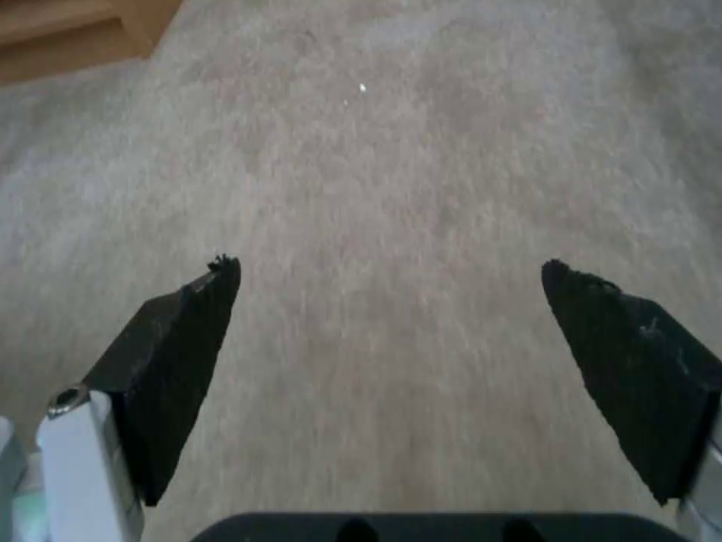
range to point (186, 328) - 9.3 cm.
distance from camera to point (265, 463) - 26.2 cm.
point (271, 55) distance to camera - 53.6 cm.
camera range to point (427, 429) - 25.0 cm.
Euclidean distance point (271, 55) to point (265, 463) - 44.0 cm.
